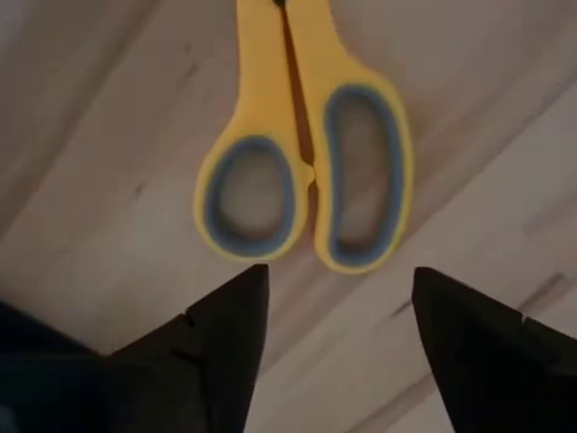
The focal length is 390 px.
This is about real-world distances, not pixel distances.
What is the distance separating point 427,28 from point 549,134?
57mm

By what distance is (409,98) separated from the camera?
0.122 meters

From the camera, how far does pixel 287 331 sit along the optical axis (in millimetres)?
158

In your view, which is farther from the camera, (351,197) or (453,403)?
(351,197)

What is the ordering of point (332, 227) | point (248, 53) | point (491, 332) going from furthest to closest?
point (332, 227) → point (248, 53) → point (491, 332)

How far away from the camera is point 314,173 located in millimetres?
127

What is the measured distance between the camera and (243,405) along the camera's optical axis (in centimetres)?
8.2

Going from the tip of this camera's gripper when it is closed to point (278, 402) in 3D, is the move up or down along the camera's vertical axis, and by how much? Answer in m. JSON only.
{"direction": "down", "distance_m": 0.063}

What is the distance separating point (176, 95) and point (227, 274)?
65mm

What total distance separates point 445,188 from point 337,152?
4.2 cm

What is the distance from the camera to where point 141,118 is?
0.124 meters

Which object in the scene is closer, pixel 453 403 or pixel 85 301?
pixel 453 403

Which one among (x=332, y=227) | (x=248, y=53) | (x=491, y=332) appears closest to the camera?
(x=491, y=332)

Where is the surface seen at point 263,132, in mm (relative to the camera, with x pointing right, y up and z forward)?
(-7, 25, 119)

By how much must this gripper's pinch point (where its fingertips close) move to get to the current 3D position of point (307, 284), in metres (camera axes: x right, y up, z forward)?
(-0.010, -0.006, 0.040)

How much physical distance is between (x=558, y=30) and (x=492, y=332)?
103 millimetres

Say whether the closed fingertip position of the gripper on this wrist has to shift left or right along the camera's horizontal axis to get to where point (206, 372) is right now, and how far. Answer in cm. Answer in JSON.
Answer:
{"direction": "left", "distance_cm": 3.0}

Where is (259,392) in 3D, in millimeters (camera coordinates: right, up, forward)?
(-13, -77, 170)

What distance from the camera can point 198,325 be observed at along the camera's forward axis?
71 millimetres

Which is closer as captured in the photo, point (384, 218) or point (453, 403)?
point (453, 403)

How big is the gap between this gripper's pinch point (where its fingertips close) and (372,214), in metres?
0.038

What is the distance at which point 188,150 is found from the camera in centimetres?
12.9

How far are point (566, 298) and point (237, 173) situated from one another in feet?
0.471

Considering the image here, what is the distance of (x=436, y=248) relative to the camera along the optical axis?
0.144 meters

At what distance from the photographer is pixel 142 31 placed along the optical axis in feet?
0.377

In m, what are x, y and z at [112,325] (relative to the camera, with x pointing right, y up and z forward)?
(-0.068, -0.042, 0.155)

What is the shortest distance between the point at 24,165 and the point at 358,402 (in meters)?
0.161
